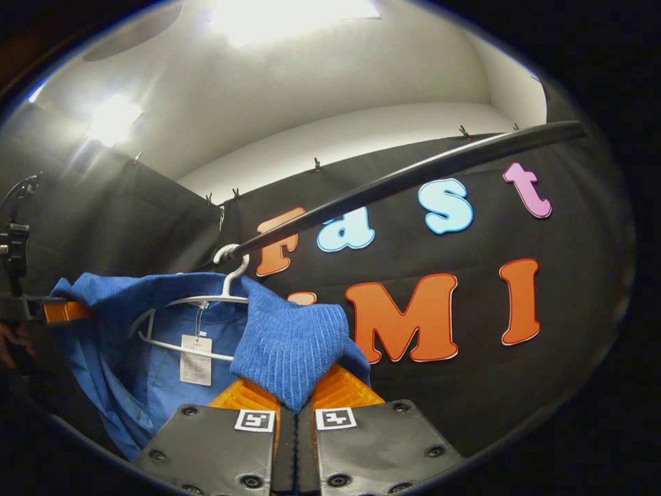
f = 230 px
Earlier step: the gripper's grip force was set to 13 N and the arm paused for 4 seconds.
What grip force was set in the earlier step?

13 N

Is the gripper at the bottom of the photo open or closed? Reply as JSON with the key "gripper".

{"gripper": "closed"}

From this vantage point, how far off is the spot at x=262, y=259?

approximately 0.92 m

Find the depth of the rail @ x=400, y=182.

approximately 0.17 m

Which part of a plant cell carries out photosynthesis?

The chloroplast

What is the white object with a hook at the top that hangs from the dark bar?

It is a clothes hanger.

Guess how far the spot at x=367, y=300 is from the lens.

approximately 0.67 m

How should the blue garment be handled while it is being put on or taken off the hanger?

Hold the fabric firmly but move it slowly, so it doesn't snag or pull the hanger off the bar.

